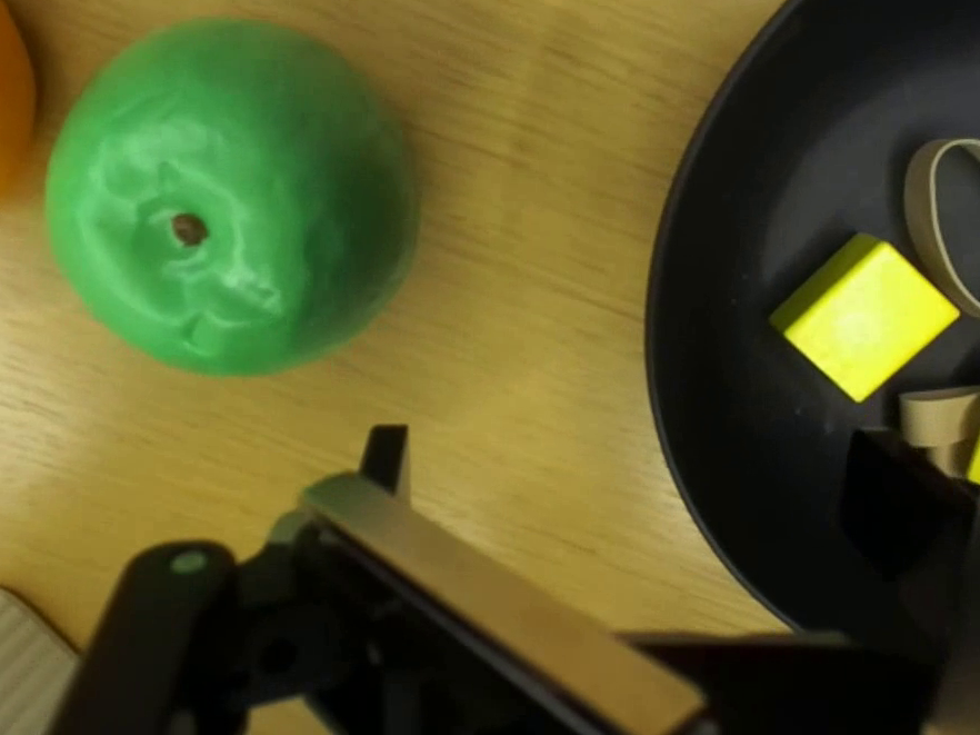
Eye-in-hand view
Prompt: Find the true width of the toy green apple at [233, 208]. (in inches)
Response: ~2.9 inches.

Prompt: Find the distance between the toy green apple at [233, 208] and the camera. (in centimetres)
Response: ~15.4 centimetres.

